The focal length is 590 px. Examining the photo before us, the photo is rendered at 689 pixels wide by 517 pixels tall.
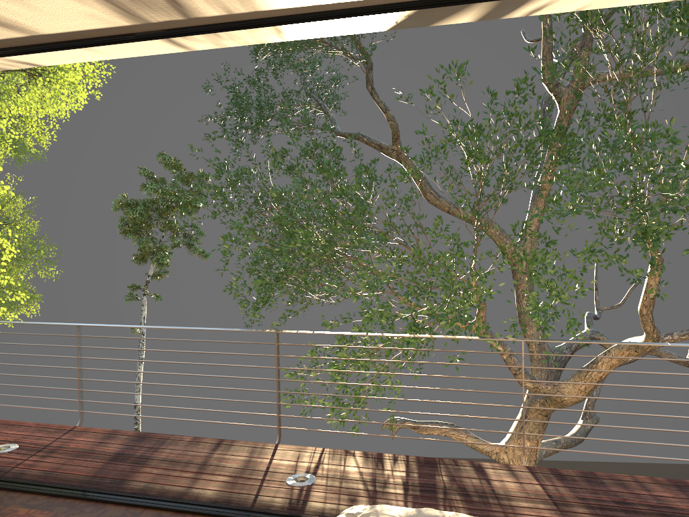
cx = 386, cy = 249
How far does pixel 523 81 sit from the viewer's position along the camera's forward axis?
6748 mm

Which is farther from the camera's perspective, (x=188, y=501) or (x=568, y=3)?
(x=188, y=501)

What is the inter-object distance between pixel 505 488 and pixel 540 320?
367cm

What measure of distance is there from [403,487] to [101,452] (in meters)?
2.07

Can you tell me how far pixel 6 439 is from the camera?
4.21m

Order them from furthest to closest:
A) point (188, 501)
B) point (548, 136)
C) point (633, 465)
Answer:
1. point (633, 465)
2. point (548, 136)
3. point (188, 501)

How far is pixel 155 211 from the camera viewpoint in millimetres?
21766

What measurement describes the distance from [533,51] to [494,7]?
425 centimetres

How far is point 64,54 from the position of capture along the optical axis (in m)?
3.68

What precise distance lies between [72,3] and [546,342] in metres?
10.5

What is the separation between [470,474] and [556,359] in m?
8.47

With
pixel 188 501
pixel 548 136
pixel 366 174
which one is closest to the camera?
pixel 188 501

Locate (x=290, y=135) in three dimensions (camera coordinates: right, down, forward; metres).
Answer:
(-1.37, -1.63, 8.53)

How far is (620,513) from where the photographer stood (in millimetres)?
3002

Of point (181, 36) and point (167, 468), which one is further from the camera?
point (167, 468)

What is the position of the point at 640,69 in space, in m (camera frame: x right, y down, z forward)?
(2.55, -1.81, 5.96)

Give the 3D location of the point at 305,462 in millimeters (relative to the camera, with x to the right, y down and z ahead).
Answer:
(-503, 1332, 3717)

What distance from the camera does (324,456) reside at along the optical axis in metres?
3.82

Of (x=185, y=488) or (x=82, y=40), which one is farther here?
(x=185, y=488)

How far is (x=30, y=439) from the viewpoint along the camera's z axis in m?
4.20

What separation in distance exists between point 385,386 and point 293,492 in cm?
91

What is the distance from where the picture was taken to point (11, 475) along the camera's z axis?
141 inches

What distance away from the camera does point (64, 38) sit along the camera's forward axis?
3.12 metres
